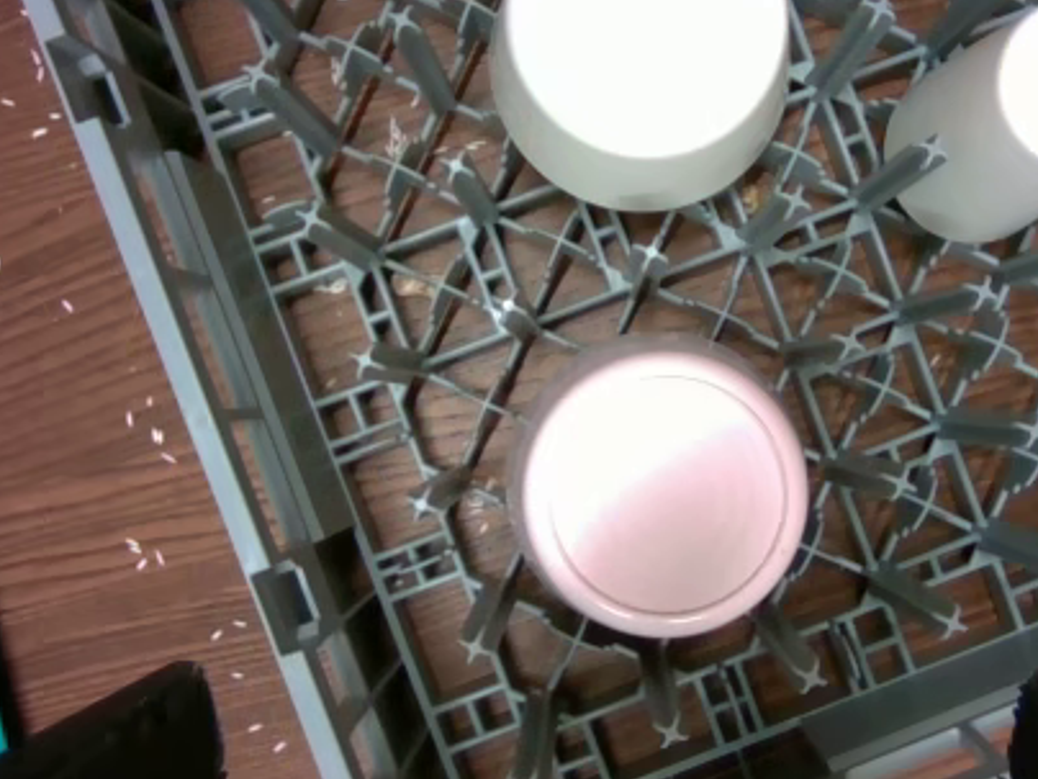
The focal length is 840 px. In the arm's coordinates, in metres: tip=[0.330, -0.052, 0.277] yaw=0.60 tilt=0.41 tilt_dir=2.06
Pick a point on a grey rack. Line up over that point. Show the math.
Grey rack: pixel (312, 587)
Going straight down, the gripper lands at: (588, 495)
Gap right in the picture ≈ -0.099 m
Gap up in the picture ≈ -0.037 m
Picture right, in the arm's axes = (cos(yaw), sin(yaw)) = (cos(0.60), sin(0.60)) = (0.825, 0.565)
Picture up, in the arm's axes = (-sin(yaw), cos(yaw)) = (-0.565, 0.825)
Move = gap right × picture right + gap up × picture up = -0.099 × (0.825, 0.565) + (-0.037) × (-0.565, 0.825) = (-0.061, -0.086) m
Target = tip + move = (0.330, -0.052) + (-0.061, -0.086) = (0.269, -0.138) m
Distance to move = √((-0.061)² + (-0.086)²) = 0.105 m
Lined up before moving (within 0.02 m)? 0.105 ≥ 0.02, so no
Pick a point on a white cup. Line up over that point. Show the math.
White cup: pixel (1031, 101)
Going straight down, the gripper lands at: (588, 495)
Gap right in the picture ≈ 0.138 m
Gap up in the picture ≈ 0.127 m
Picture right, in the arm's axes = (cos(yaw), sin(yaw)) = (cos(0.60), sin(0.60)) = (0.825, 0.565)
Picture up, in the arm's axes = (-sin(yaw), cos(yaw)) = (-0.565, 0.825)
Move = gap right × picture right + gap up × picture up = 0.138 × (0.825, 0.565) + 0.127 × (-0.565, 0.825) = (0.042, 0.183) m
Target = tip + move = (0.330, -0.052) + (0.042, 0.183) = (0.372, 0.131) m
Distance to move = √(0.042² + 0.183²) = 0.188 m
Lined up before moving (within 0.02 m)? 0.188 ≥ 0.02, so no
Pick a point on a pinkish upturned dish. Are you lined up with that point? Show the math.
Pinkish upturned dish: pixel (666, 492)
Going straight down, the gripper lands at: (588, 495)
Gap right in the picture ≈ 0.026 m
Gap up in the picture ≈ 0.001 m
Picture right, in the arm's axes = (cos(yaw), sin(yaw)) = (cos(0.60), sin(0.60)) = (0.825, 0.565)
Picture up, in the arm's axes = (-sin(yaw), cos(yaw)) = (-0.565, 0.825)
Move = gap right × picture right + gap up × picture up = 0.026 × (0.825, 0.565) + 0.001 × (-0.565, 0.825) = (0.021, 0.016) m
Target = tip + move = (0.330, -0.052) + (0.021, 0.016) = (0.351, -0.036) m
Distance to move = √(0.021² + 0.016²) = 0.026 m
Lined up (within 0.02 m)? 0.026 ≥ 0.02, so no
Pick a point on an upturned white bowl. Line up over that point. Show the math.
Upturned white bowl: pixel (646, 62)
Going straight down, the gripper lands at: (588, 495)
Gap right in the picture ≈ 0.019 m
Gap up in the picture ≈ 0.146 m
Picture right, in the arm's axes = (cos(yaw), sin(yaw)) = (cos(0.60), sin(0.60)) = (0.825, 0.565)
Picture up, in the arm's axes = (-sin(yaw), cos(yaw)) = (-0.565, 0.825)
Move = gap right × picture right + gap up × picture up = 0.019 × (0.825, 0.565) + 0.146 × (-0.565, 0.825) = (-0.067, 0.131) m
Target = tip + move = (0.330, -0.052) + (-0.067, 0.131) = (0.263, 0.079) m
Distance to move = √((-0.067)² + 0.131²) = 0.147 m
Lined up before moving (within 0.02 m)? 0.147 ≥ 0.02, so no
